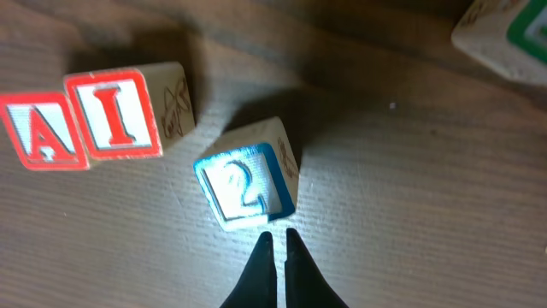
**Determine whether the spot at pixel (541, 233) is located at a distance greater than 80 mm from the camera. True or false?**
True

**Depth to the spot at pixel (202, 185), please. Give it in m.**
Somewhere near 0.098 m.

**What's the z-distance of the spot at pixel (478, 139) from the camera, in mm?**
108 mm from the camera.

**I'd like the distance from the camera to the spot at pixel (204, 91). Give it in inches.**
About 4.6 in from the camera.

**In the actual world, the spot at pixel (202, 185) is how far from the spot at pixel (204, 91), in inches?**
I get 1.6 in.

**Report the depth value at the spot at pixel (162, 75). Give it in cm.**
Depth: 9.7 cm.

